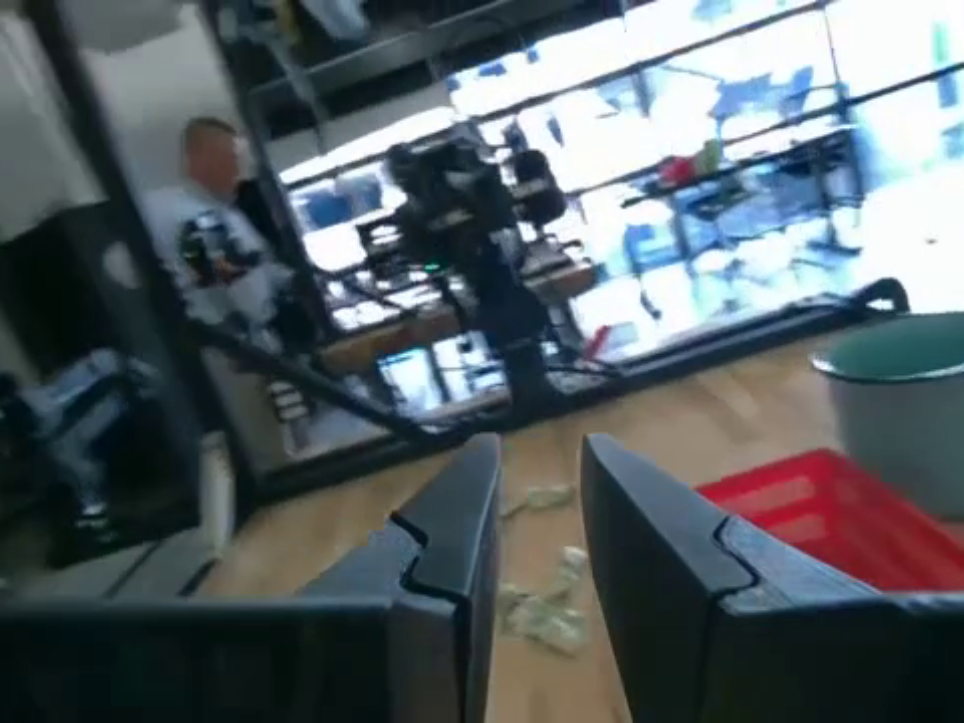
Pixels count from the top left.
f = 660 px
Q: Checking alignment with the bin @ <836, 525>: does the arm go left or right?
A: Right.
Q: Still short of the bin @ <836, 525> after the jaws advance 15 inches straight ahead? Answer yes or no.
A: No.
